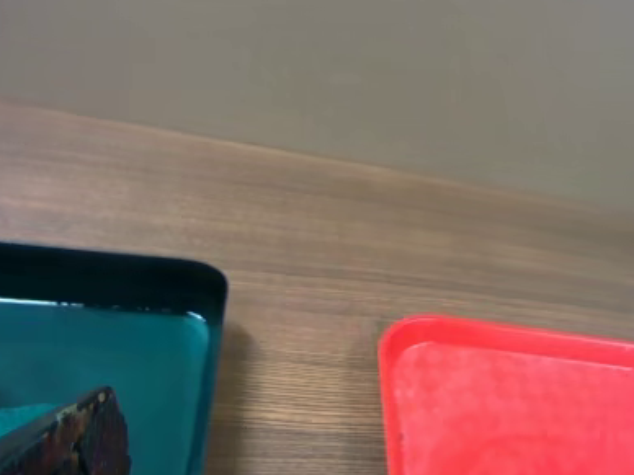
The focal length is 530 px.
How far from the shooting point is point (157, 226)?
44.4cm

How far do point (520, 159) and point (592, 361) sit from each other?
11.95 inches

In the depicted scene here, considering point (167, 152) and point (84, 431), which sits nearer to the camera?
point (84, 431)

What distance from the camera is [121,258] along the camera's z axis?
1.105 ft

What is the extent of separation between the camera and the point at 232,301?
1.247ft

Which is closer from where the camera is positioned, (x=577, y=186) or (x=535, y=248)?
(x=535, y=248)

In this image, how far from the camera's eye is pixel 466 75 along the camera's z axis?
55.4 centimetres

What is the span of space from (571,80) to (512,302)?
0.937ft

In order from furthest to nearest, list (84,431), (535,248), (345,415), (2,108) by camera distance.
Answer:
(2,108) → (535,248) → (345,415) → (84,431)

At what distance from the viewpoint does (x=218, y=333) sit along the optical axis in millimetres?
325

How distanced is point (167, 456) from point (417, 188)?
0.397 m

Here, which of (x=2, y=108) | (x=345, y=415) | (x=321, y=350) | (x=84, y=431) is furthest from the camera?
(x=2, y=108)

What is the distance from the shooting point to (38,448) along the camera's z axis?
0.079m

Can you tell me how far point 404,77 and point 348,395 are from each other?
361mm

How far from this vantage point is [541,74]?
549 millimetres

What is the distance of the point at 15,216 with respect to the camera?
42.6cm

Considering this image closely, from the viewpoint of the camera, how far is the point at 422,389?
33.1cm

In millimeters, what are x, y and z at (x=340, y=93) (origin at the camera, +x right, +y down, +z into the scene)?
(27, -154, 568)

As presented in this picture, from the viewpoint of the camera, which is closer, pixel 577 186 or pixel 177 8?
pixel 177 8

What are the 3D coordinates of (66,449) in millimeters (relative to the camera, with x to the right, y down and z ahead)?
(-37, 32, 85)

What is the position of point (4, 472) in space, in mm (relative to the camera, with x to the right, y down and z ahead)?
(-39, 30, 73)

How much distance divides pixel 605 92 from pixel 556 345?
34.2 cm

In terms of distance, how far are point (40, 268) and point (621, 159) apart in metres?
0.611
